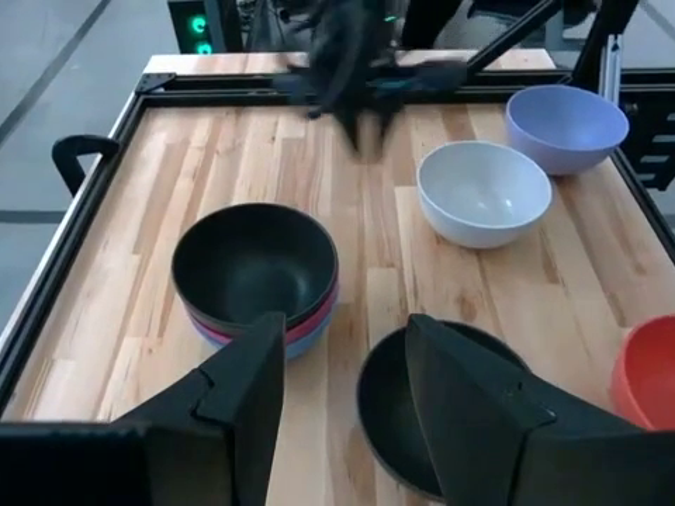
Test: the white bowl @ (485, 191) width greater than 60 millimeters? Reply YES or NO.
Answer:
YES
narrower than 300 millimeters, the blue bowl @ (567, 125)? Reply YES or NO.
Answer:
YES
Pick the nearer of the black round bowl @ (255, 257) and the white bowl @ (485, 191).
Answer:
the black round bowl
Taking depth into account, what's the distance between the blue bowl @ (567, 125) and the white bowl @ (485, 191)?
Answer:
188 millimeters
